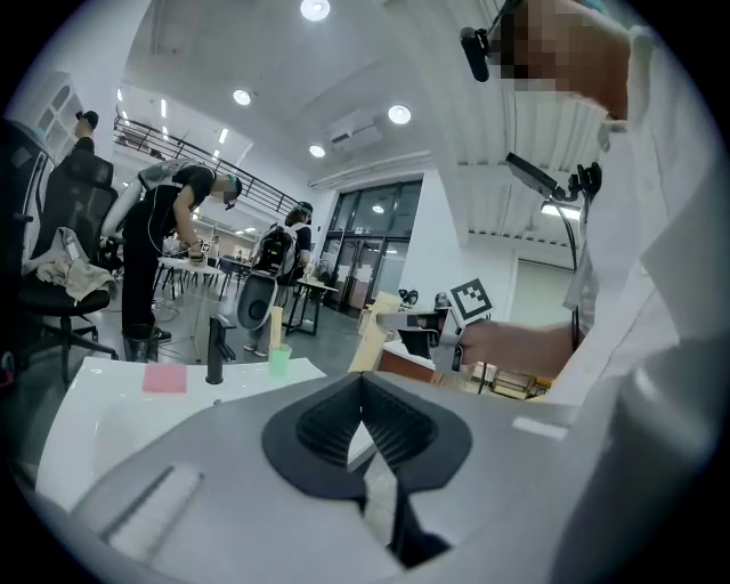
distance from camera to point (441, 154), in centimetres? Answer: ~140.0 cm.
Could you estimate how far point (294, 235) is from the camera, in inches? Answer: ~52.1 in.
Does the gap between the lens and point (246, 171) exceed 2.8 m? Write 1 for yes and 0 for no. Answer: 1
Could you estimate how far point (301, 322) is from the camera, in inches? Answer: ~102.4 in.
